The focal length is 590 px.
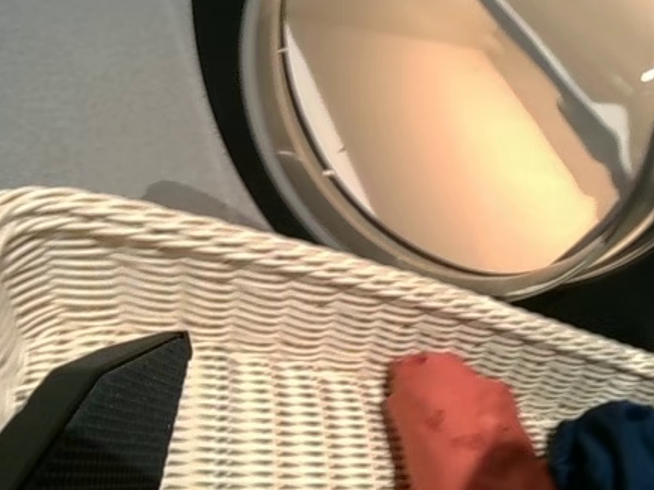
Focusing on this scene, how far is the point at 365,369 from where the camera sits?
1.040 ft

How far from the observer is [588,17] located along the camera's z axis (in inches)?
11.25

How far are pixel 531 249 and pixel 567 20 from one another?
12.1cm

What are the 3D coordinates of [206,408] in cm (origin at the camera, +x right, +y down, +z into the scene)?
(-5.5, 7.6, 27.1)

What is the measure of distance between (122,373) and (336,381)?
23.6cm

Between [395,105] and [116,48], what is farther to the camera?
[116,48]

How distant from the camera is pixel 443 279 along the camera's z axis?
1.130 feet

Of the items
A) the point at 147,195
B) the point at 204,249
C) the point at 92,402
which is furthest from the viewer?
the point at 147,195

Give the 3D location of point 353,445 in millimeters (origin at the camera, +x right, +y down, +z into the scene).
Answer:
(14, 103, 293)

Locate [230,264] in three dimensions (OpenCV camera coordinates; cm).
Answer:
(-4.2, 0.9, 26.8)

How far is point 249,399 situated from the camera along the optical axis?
28.4cm

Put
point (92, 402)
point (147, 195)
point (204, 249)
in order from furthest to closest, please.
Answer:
1. point (147, 195)
2. point (204, 249)
3. point (92, 402)

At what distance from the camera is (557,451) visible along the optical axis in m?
0.34

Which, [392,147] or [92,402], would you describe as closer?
[92,402]

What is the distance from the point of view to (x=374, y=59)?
1.065 ft

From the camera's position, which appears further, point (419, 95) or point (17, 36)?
point (17, 36)

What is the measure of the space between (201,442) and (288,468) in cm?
4.2

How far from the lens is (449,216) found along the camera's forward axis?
339 millimetres

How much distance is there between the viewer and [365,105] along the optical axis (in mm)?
329

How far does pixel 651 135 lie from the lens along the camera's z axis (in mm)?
295

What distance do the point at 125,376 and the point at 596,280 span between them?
35.3 cm

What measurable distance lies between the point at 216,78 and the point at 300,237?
0.367 feet

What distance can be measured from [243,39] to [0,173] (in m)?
0.51
